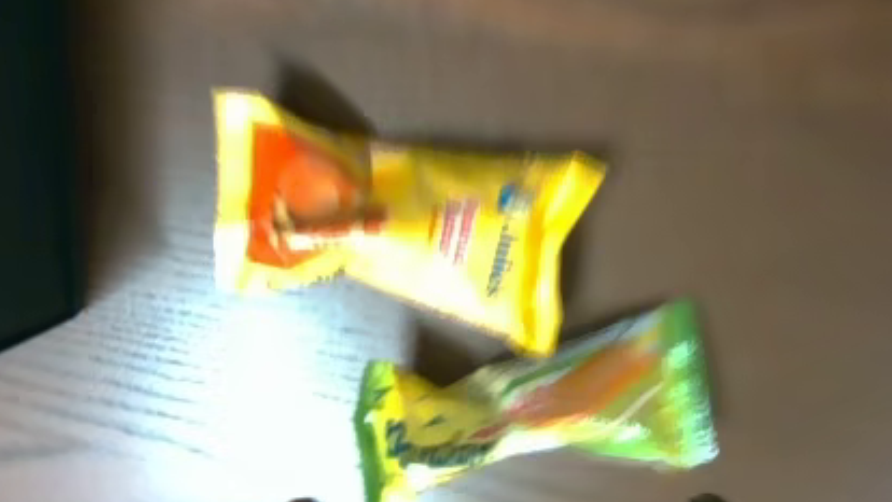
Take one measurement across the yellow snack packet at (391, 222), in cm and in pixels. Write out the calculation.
Real size ≈ 11.3 cm
Edges: (217, 190), (559, 253)
Size in pixels = √((559 − 217)² + (253 − 190)²) = 348 px
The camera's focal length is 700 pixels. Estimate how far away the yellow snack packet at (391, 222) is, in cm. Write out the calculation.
Distance = focal length × real size / size in pixels = 700 × 11.3 / 348 = 22.7 cm
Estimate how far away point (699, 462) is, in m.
0.261
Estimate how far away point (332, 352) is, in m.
0.263
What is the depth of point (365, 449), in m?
0.240
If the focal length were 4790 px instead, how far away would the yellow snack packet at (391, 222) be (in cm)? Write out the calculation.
Distance = focal length × real size / size in pixels = 4790 × 11.3 / 348 = 155.5 cm
